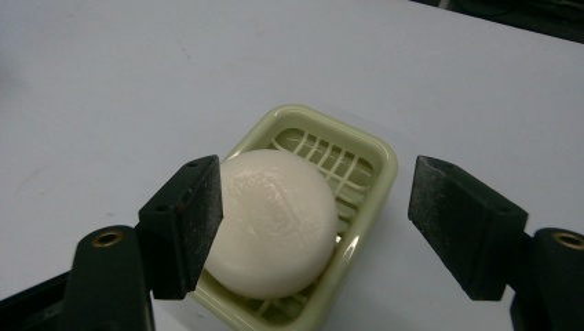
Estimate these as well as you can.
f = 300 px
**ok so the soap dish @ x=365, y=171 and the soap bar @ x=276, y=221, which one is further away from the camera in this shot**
soap dish

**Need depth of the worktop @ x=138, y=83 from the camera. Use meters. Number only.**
0.252

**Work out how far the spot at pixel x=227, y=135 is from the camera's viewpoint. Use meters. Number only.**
0.218

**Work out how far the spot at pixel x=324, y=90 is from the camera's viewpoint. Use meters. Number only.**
0.240

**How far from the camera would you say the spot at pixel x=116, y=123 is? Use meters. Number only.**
0.229

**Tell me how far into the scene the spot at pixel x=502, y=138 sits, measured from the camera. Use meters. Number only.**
0.209

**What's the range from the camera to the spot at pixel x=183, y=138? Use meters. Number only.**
0.218

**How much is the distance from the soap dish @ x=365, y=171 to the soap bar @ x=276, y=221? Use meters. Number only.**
0.077

